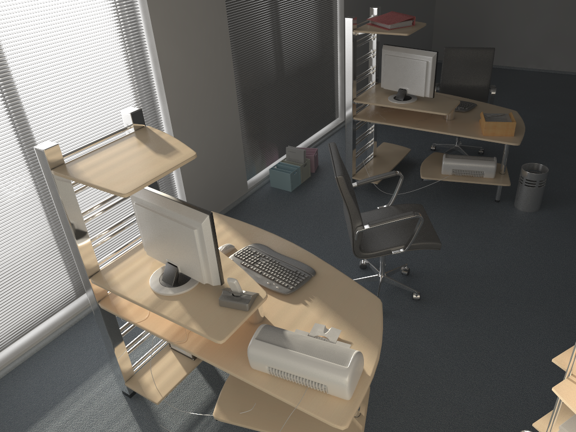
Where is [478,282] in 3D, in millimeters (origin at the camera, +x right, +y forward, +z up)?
(1355, 3551, -471)

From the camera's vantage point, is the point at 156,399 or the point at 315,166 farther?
the point at 315,166

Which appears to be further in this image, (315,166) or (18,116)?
(315,166)

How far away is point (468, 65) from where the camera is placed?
5019 mm

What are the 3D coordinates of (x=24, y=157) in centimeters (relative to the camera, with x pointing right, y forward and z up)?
(-157, 298, 35)

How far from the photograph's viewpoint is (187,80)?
150 inches

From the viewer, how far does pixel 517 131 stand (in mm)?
3945

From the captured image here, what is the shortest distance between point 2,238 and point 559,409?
2962 mm

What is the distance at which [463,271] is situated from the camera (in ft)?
12.0

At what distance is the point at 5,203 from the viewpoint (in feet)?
9.61

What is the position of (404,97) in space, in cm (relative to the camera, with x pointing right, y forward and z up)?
(99, 422, 101)

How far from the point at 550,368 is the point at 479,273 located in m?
0.90

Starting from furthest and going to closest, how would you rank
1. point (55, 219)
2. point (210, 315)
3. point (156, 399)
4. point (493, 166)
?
point (493, 166) > point (55, 219) > point (156, 399) > point (210, 315)

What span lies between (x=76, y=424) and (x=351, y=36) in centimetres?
338

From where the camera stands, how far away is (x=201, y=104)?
13.2 feet

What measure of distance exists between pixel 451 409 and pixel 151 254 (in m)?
1.78

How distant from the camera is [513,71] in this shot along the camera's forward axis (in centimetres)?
764

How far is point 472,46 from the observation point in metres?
7.93

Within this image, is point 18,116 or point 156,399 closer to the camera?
point 156,399

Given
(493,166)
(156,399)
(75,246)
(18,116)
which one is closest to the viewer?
(75,246)

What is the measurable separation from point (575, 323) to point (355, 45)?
8.66 ft

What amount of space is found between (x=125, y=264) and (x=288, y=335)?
0.98 meters

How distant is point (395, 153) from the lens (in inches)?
202
